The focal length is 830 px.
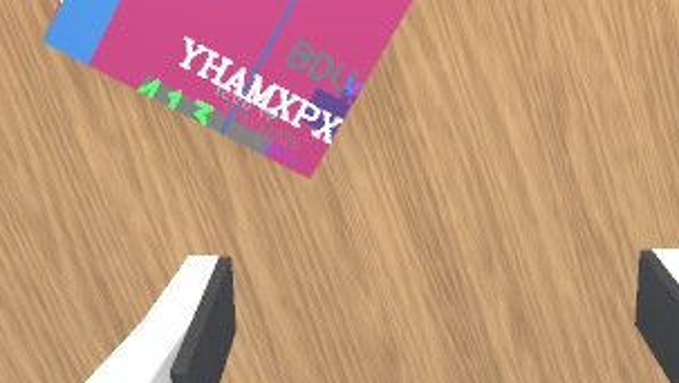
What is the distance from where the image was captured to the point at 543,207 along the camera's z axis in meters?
0.44

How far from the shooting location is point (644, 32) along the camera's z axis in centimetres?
40.7

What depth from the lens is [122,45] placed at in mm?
382

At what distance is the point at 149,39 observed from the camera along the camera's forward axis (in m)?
0.38

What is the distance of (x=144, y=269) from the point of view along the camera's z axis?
1.480ft

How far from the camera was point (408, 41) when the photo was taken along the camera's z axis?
0.41 m

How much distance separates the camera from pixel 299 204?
0.44 metres

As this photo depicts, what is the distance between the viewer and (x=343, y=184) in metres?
0.43
